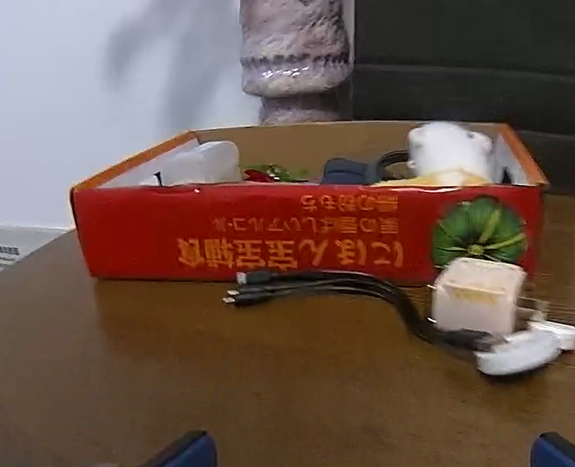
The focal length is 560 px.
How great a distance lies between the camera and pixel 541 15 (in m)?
0.475

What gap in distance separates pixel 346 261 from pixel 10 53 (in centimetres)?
96.5

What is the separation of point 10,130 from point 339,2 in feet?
2.565

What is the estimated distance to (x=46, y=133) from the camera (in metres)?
1.002

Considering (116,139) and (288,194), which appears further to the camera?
(116,139)

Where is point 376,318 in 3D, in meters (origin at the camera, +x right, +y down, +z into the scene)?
(0.051, 0.049, 0.315)

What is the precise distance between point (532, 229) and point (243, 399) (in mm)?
195

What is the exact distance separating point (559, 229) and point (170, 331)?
1.050 ft

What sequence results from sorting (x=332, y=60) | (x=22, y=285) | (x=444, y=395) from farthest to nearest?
(x=332, y=60) → (x=22, y=285) → (x=444, y=395)

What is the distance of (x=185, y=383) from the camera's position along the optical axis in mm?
272

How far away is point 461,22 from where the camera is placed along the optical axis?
0.523 m

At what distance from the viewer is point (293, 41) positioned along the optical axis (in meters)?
0.595

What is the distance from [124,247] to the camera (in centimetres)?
38.9

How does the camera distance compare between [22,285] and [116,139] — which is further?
[116,139]

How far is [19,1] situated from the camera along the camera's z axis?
36.84 inches

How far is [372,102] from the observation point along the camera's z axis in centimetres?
59.0

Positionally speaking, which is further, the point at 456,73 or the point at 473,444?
the point at 456,73

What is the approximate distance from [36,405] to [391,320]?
0.205m

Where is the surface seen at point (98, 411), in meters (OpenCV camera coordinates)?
(-0.097, 0.085, 0.256)

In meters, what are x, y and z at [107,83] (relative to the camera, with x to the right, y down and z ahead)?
(-0.313, -0.261, 0.896)

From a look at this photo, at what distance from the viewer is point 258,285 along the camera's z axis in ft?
1.178

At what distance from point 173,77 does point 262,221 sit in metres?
0.561

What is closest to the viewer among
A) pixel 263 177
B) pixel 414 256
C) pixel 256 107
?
pixel 414 256
